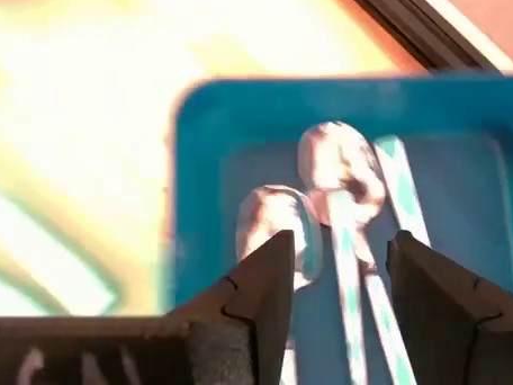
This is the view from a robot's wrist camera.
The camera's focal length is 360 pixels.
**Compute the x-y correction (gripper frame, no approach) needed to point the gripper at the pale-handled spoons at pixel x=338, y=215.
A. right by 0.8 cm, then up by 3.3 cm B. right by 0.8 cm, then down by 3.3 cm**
B.

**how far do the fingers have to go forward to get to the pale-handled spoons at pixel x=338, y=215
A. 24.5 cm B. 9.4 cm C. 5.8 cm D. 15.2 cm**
B.

